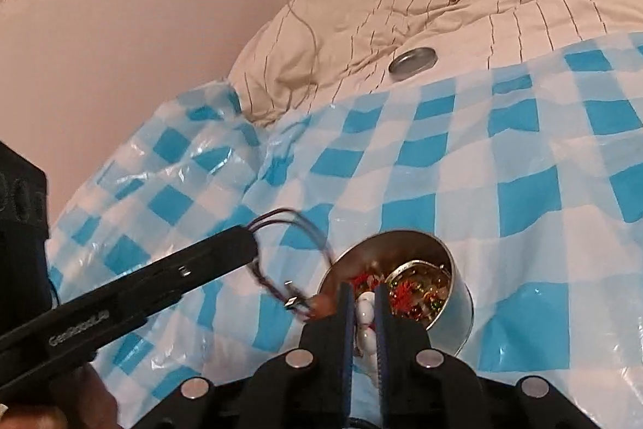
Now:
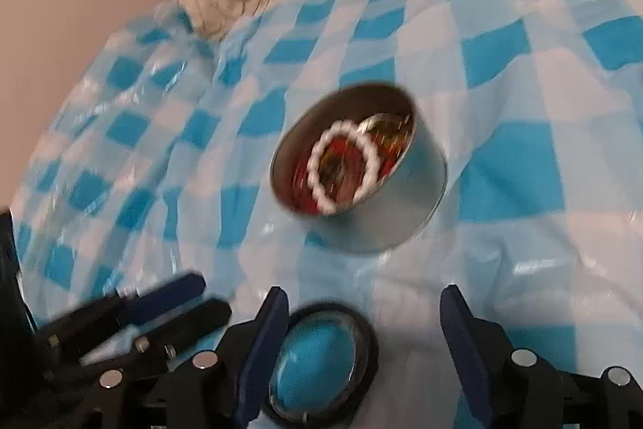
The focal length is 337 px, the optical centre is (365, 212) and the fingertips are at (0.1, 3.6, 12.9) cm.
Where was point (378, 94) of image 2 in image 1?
[418, 238]
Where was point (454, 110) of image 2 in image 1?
[486, 256]
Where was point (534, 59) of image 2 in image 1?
[563, 215]
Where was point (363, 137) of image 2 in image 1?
[402, 279]
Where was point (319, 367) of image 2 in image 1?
out of view
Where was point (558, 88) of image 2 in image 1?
[580, 247]
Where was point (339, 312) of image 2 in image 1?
out of view
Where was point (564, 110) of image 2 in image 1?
[583, 268]
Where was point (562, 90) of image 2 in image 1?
[584, 249]
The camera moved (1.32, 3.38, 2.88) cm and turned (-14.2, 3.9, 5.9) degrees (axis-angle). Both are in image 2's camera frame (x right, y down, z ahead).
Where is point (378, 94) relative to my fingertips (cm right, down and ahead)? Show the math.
Match in image 1: (418, 238)
Lens distortion: too large to triangulate
Estimated depth ≈ 20.1 cm
Right of the camera ≈ 0.8 cm
Down from the camera ≈ -7.3 cm
From the fingertips = (right, down, depth) − fingertips = (0.8, -7.3, 20.1) − (0.1, 3.6, 12.9) = (0.7, -10.9, 7.2) cm
Between the fingers? no
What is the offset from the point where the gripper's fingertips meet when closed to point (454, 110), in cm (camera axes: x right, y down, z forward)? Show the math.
Match in image 1: (486, 256)
Lens distortion: too large to triangulate
Estimated depth ≈ 21.1 cm
Right of the camera ≈ 6.0 cm
Down from the camera ≈ -6.7 cm
From the fingertips = (right, down, depth) − fingertips = (6.0, -6.7, 21.1) − (0.1, 3.6, 12.9) = (5.9, -10.3, 8.2) cm
Between the fingers? no
